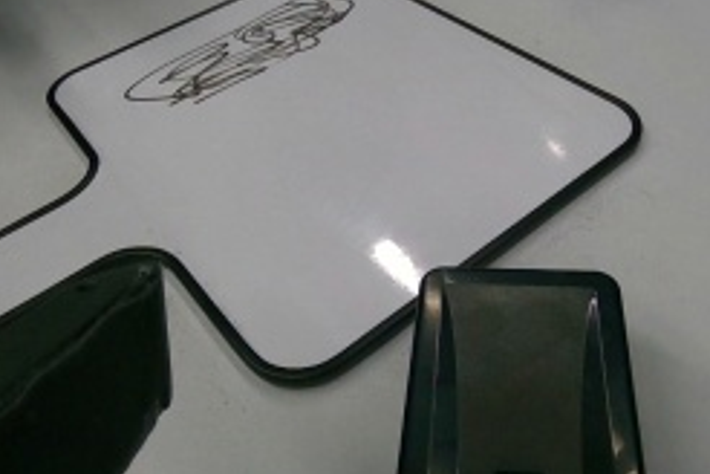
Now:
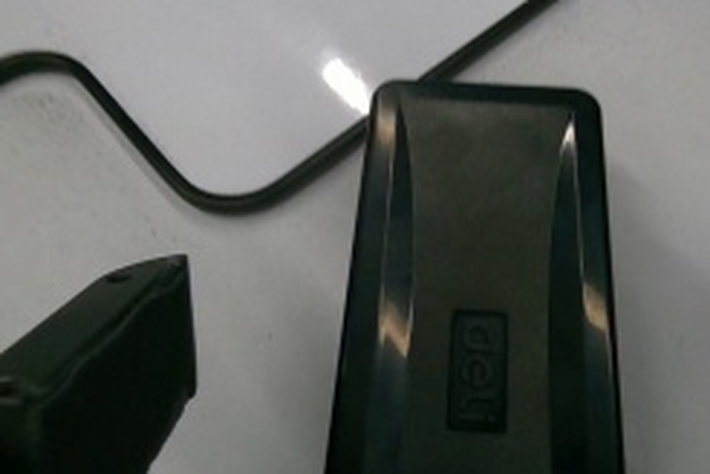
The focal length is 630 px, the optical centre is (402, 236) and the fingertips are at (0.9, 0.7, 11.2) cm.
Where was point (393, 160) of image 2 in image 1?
[439, 336]
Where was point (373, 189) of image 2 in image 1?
[422, 362]
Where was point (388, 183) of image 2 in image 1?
[434, 357]
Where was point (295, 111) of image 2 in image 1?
[353, 294]
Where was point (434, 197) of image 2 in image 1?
[475, 369]
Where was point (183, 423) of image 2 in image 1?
out of view
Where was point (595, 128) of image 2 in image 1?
[616, 304]
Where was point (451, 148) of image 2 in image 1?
[489, 325]
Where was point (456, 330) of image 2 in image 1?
out of view
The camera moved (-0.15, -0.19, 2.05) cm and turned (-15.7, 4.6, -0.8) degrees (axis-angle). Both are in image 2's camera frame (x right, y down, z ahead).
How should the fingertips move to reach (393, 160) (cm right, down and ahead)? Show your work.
In image 1: (439, 336)
Lens distortion: small
With the camera's turn undone = (439, 336) rotated by (15.7, -4.6, 0.8) degrees = (388, 162)
Disparity in x = 388 - 393 = -5 px, too small to triangulate
Depth by eye ≈ 12.4 cm
Right of the camera = (x - centre x) * depth / focal length = (393 - 402) * 12.4 / 630 = -0.2 cm
Down from the camera = (y - centre y) * depth / focal length = (160 - 236) * 12.4 / 630 = -1.5 cm
Offset = (right, down, depth) - fingertips = (-0.2, -1.5, 12.4) - (0.9, 0.7, 11.2) = (-1.1, -2.2, 1.2) cm
Between the fingers? no
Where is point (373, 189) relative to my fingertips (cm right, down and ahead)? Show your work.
In image 1: (422, 362)
Lens distortion: small
With the camera's turn undone = (422, 362) rotated by (15.7, -4.6, 0.8) degrees = (371, 187)
Disparity in x = 371 - 373 = -2 px, too small to triangulate
Depth by eye ≈ 12.2 cm
Right of the camera = (x - centre x) * depth / focal length = (373 - 402) * 12.2 / 630 = -0.6 cm
Down from the camera = (y - centre y) * depth / focal length = (189 - 236) * 12.2 / 630 = -0.9 cm
Offset = (right, down, depth) - fingertips = (-0.6, -0.9, 12.2) - (0.9, 0.7, 11.2) = (-1.5, -1.6, 1.0) cm
Between the fingers? maybe
